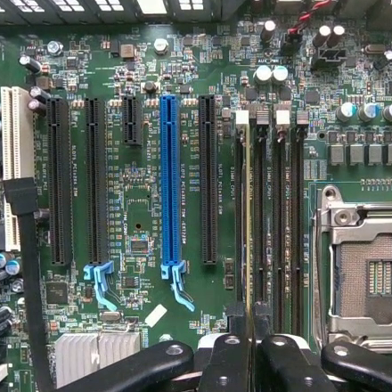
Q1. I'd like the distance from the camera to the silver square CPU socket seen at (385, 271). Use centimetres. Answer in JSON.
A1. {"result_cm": 18.7}

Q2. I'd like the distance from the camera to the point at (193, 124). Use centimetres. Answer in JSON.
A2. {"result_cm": 19.6}

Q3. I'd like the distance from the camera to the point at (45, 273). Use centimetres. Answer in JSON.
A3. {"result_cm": 20.6}

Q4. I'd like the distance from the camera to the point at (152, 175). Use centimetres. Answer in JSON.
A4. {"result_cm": 19.9}

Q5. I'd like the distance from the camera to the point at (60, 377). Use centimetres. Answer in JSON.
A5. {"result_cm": 19.8}

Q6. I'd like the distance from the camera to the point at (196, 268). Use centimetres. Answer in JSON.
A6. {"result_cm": 19.8}

